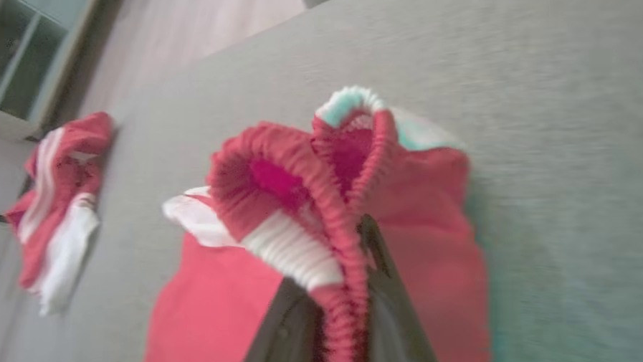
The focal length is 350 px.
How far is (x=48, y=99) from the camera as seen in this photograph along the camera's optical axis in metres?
1.826

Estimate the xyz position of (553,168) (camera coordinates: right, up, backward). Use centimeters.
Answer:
(10.2, 0.5, -15.0)

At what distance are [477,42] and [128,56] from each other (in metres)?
1.928

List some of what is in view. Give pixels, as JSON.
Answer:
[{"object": "ribbed waistband", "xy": [337, 269]}]

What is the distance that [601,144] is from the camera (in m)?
0.143

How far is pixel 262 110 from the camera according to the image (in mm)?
300

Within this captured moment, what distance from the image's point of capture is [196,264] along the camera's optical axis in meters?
0.253

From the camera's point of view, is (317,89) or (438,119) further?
(317,89)

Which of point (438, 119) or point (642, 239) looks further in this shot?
point (438, 119)

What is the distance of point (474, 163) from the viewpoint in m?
0.172

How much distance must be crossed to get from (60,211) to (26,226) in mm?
45

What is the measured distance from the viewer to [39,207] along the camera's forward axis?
17.29 inches

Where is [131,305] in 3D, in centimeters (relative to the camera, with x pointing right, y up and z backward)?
(-16.9, -11.0, -31.4)

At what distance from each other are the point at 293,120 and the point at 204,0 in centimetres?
142.7

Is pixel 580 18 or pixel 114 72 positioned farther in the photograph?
pixel 114 72

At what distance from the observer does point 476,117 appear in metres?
0.181

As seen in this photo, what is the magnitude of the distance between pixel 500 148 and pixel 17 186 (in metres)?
2.516

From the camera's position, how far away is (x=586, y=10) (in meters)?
0.170
